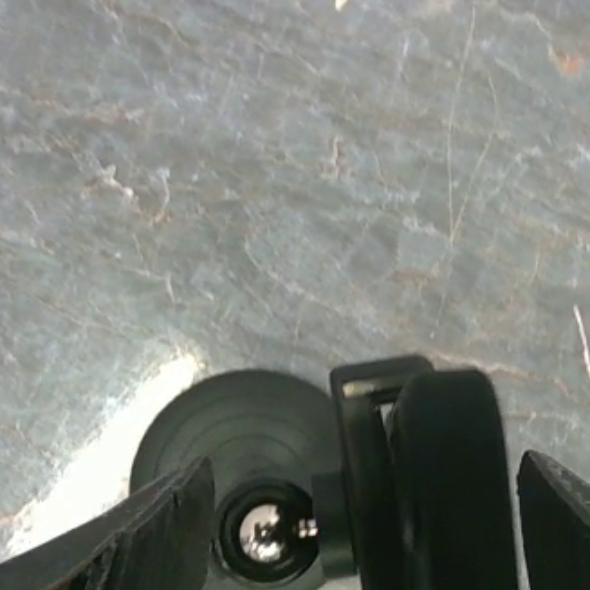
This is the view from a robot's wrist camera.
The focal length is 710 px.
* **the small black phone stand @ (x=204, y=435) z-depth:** 12.9 inches
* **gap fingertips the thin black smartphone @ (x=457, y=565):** 2.0 inches
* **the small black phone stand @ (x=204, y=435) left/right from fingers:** left: 3.0 inches
